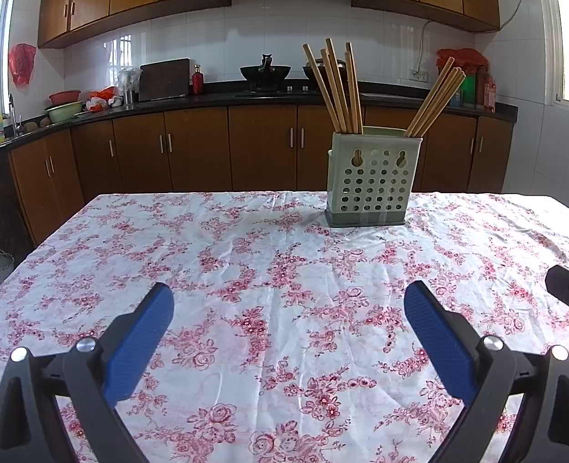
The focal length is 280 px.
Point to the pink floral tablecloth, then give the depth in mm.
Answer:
(274, 285), 307 mm

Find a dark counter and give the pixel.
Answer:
(210, 93)

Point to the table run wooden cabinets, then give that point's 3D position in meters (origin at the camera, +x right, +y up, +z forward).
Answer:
(200, 148), at (-0.476, 0.465, 1.489)

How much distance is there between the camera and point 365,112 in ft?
4.588

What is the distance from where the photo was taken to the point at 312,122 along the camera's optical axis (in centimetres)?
142.8

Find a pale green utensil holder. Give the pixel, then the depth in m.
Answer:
[372, 180], 0.387 m

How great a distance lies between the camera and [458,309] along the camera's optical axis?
256 millimetres

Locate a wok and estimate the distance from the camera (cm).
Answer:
(265, 72), 142.5 cm

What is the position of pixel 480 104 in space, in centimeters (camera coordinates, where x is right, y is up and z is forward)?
(148.0, 92.4, 156.9)

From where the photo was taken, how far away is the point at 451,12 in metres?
1.210

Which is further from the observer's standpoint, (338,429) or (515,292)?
(515,292)

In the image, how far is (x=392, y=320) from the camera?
254 mm

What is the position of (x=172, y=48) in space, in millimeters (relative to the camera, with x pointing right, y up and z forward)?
(-859, 1354, 1660)

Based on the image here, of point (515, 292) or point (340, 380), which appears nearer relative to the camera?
point (340, 380)

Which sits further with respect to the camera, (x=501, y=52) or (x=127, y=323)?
(x=501, y=52)

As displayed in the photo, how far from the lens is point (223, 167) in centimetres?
155.0

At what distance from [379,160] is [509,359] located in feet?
1.140

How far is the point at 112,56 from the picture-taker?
1.641m

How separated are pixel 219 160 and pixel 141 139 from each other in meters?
0.506

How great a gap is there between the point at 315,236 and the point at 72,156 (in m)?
1.894

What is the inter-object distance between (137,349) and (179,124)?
1.575 metres

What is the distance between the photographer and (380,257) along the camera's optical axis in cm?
34.8
